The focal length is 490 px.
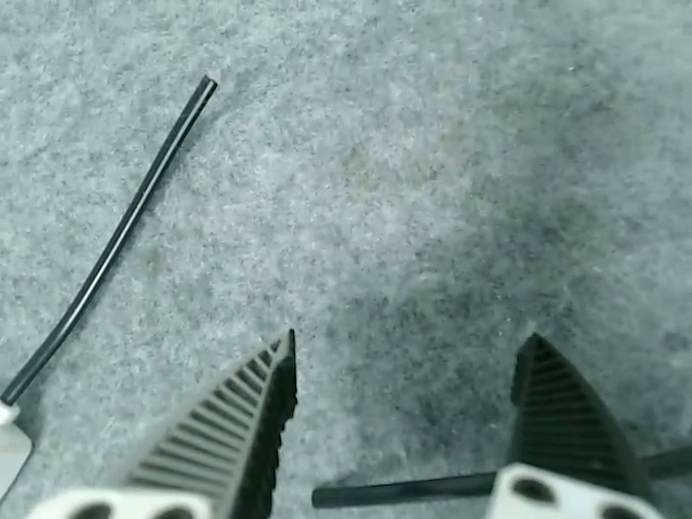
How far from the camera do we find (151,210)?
0.175m

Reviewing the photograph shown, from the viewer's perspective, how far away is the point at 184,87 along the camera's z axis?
0.180 metres

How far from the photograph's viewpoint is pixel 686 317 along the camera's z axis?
0.440ft

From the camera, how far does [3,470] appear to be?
5.84 inches

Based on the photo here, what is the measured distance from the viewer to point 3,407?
0.148m

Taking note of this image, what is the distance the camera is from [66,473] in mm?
167

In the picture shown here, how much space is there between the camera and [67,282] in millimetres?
177

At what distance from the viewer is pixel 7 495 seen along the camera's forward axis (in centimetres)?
16.1
